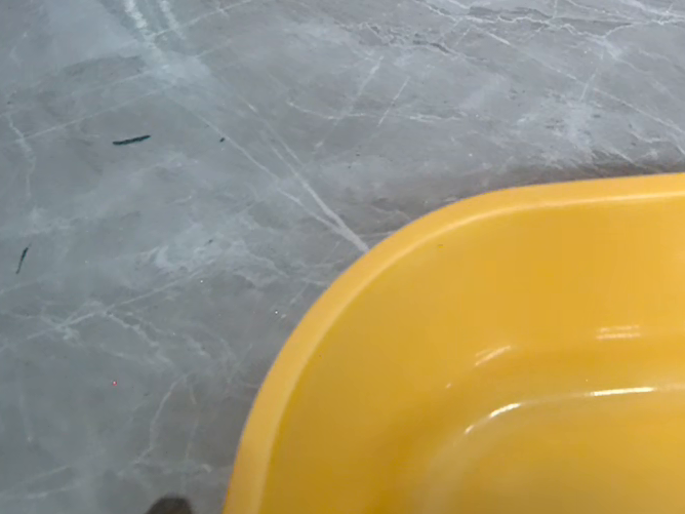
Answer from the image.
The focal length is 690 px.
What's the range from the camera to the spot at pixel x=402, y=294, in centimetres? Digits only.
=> 14.1
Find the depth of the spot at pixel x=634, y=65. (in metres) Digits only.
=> 0.229
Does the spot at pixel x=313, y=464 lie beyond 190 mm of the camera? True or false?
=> False
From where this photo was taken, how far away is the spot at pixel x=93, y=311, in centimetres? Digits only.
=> 23.4
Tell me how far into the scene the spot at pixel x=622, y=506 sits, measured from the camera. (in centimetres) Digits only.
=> 16.0
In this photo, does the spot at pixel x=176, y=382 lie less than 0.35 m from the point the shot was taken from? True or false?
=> True
